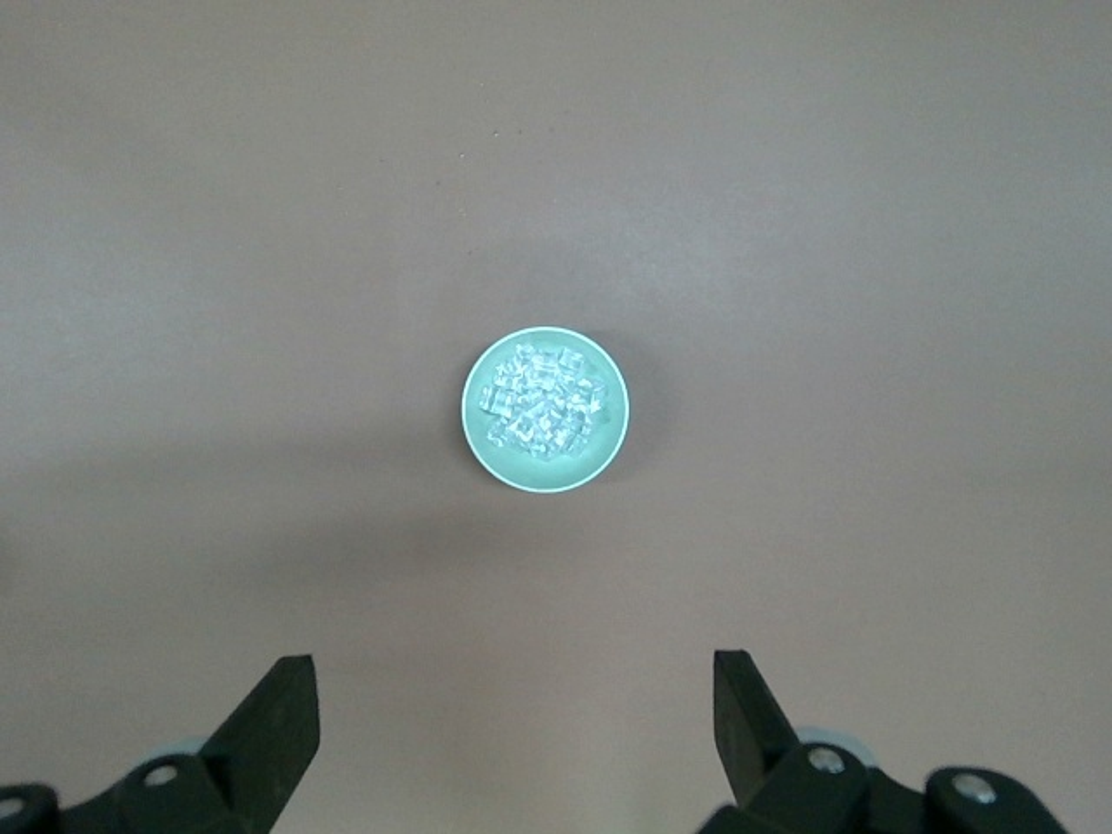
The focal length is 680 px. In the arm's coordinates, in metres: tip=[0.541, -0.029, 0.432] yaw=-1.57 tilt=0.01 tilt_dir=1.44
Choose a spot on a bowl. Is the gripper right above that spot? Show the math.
Bowl: at (473, 417)
Where the gripper would land: (545, 434)
Gap right in the image ≈ -0.059 m
Gap up in the image ≈ 0.016 m
Image right, in the arm's axes = (cos(yaw), sin(yaw)) = (cos(-1.57), sin(-1.57)) = (0.001, -1.000)
Image up, in the arm's axes = (-sin(yaw), cos(yaw)) = (1.000, 0.001)
Move = gap right * image right + gap up * image up = -0.059 * (0.001, -1.000) + 0.016 * (1.000, 0.001) = (0.016, 0.059) m
New position = tip + move = (0.541, -0.029) + (0.016, 0.059) = (0.557, 0.030) m
Length of the move = sqrt(0.016^2 + 0.059^2) = 0.061 m
Lined up (within 0.02 m)? 0.061 >= 0.02, so no
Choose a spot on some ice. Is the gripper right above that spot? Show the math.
Ice: at (542, 403)
Where the gripper would land: (545, 434)
Gap right in the image ≈ -0.002 m
Gap up in the image ≈ 0.026 m
Image right, in the arm's axes = (cos(yaw), sin(yaw)) = (cos(-1.57), sin(-1.57)) = (0.001, -1.000)
Image up, in the arm's axes = (-sin(yaw), cos(yaw)) = (1.000, 0.001)
Move = gap right * image right + gap up * image up = -0.002 * (0.001, -1.000) + 0.026 * (1.000, 0.001) = (0.026, 0.002) m
New position = tip + move = (0.541, -0.029) + (0.026, 0.002) = (0.567, -0.027) m
Length of the move = sqrt(0.026^2 + 0.002^2) = 0.026 m
Lined up (within 0.02 m)? 0.026 >= 0.02, so no
